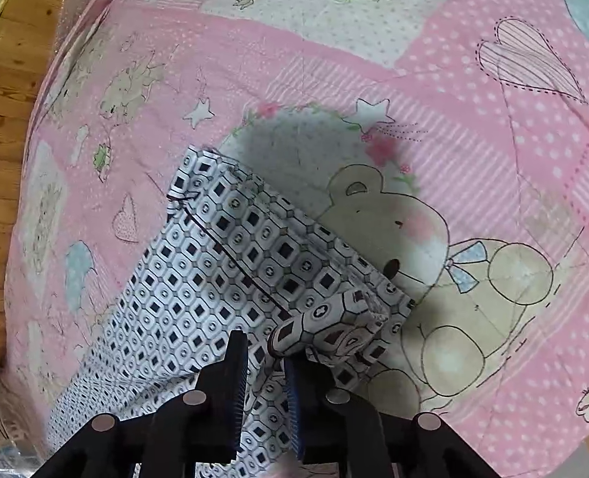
### is the point at (417, 150) behind the point at (209, 103) depth-wise
True or false?
false

### Can you estimate how far the point at (312, 225) is from the point at (383, 198)? Answer in a sentence.
The Euclidean distance from the point at (383, 198) to the point at (312, 225) measures 3.6cm.

### the point at (312, 225) further from lens than the point at (457, 256)
True or false?
true

### Measure the straight-line distance from the point at (209, 103) to the point at (457, 256). Answer in a sentence.
The distance of the point at (209, 103) from the point at (457, 256) is about 17.7cm.

### does the point at (383, 198) sit further than 9cm away from the lens
True or false?
true

### Please give distance of the point at (452, 315) from the point at (452, 408). Answer in a sentence.
A straight line from the point at (452, 315) to the point at (452, 408) would be 4.5cm long.

### distance from camera to the point at (452, 408)? Answer in a sentence.
From the viewpoint of this photo, the point at (452, 408) is 10.9cm away.

